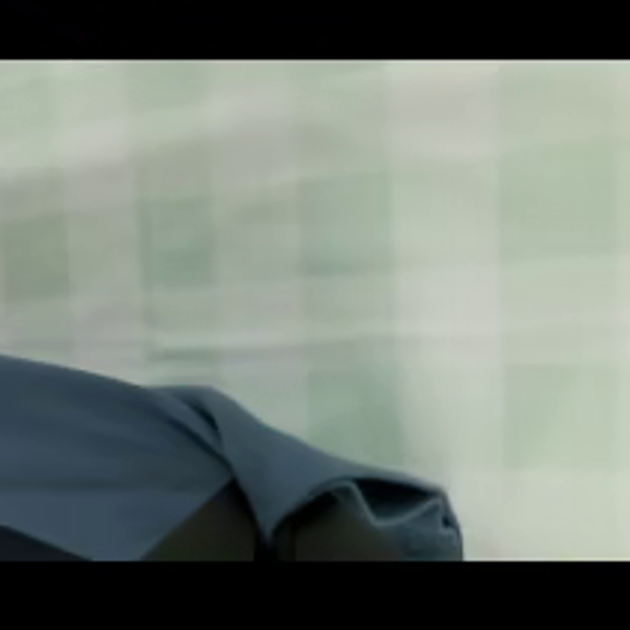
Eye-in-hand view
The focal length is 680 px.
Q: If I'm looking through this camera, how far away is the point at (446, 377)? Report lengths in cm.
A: 28.4
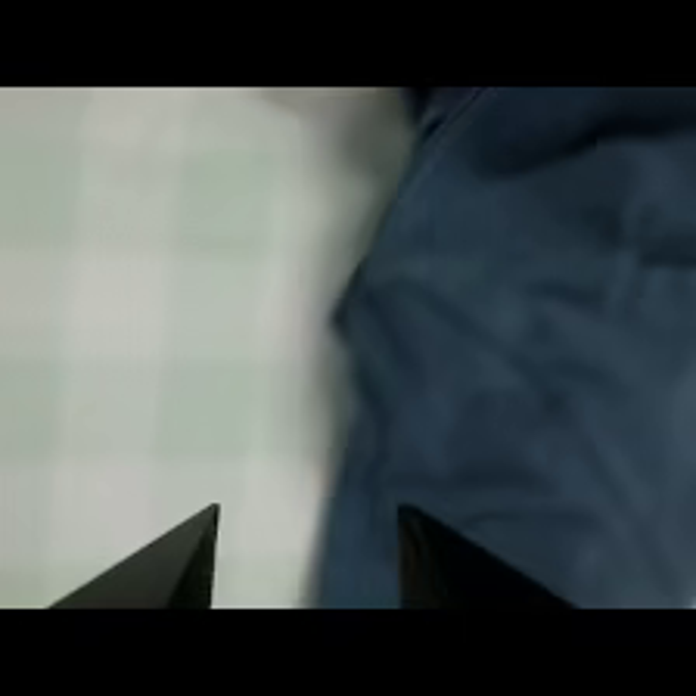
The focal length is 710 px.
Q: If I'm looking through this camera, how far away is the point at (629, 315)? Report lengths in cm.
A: 35.4
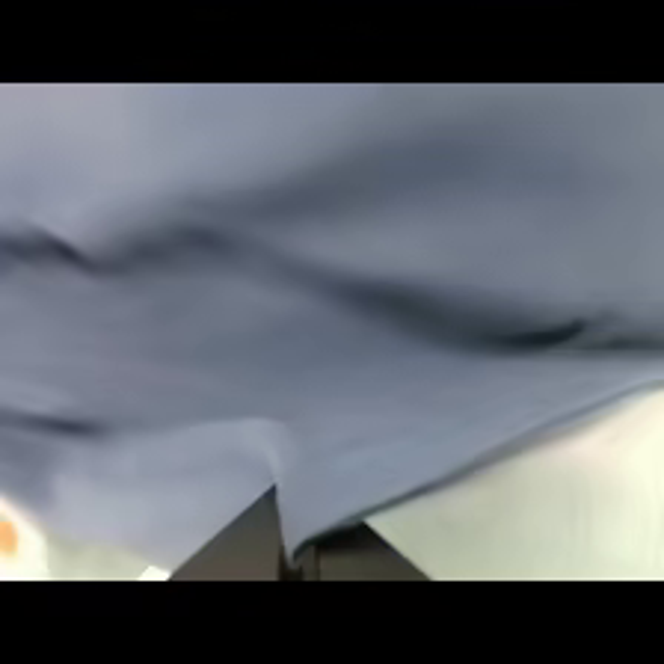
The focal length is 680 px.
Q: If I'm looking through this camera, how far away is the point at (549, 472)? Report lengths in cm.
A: 30.7
